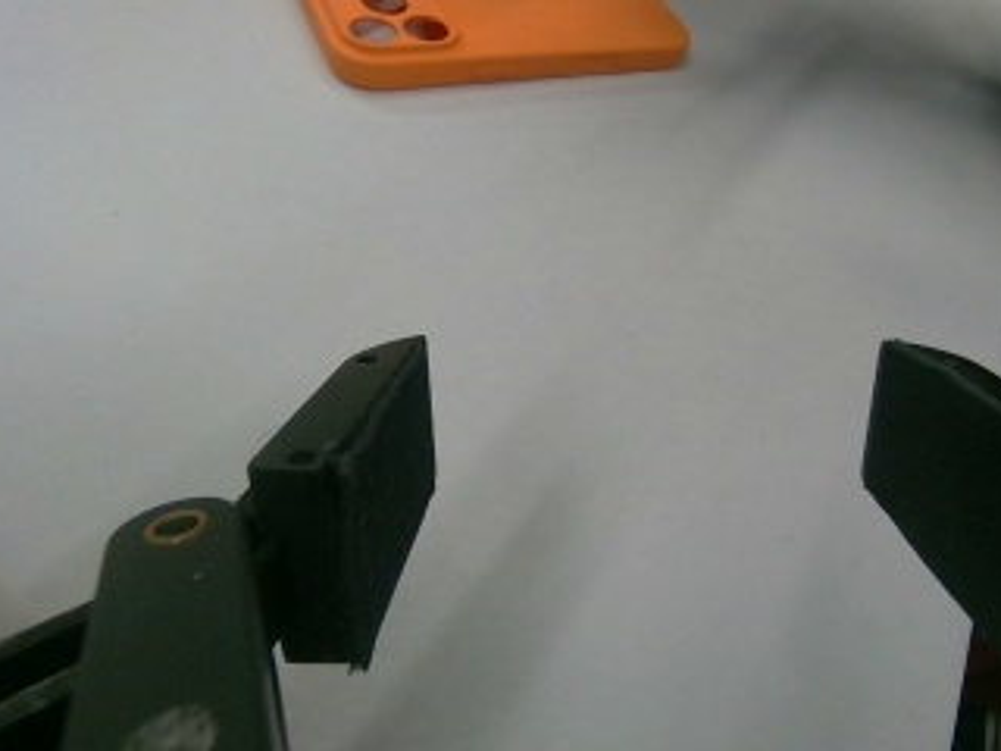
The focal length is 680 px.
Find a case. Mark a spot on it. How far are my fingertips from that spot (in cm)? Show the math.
Where the fingertips would meet: at (641, 387), depth ~ 11.2 cm
Case: at (498, 39), depth ~ 25.8 cm
Forward = object depth - fingertip depth = 25.8 - 11.2 = 14.6 cm
Right of the fingertips ~ -4.1 cm
Down from the fingertips ~ -13.0 cm
Distance = sqrt(forward**2 + right**2 + down**2) = sqrt(14.6**2 + (-4.1)**2 + (-13.0)**2) = 20.0 cm
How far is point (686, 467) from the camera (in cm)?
18.4
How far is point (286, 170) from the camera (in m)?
0.210
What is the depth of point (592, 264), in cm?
21.9
